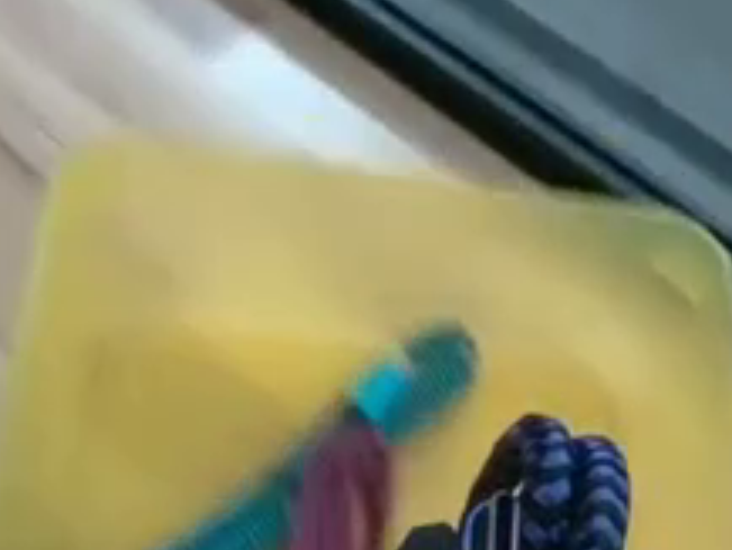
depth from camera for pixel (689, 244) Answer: The depth is 0.318 m.
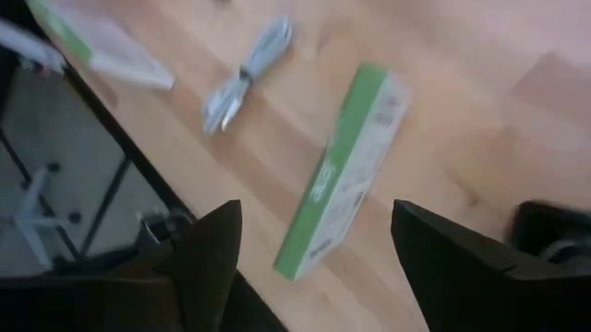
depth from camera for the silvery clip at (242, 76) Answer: The depth is 0.255 m.
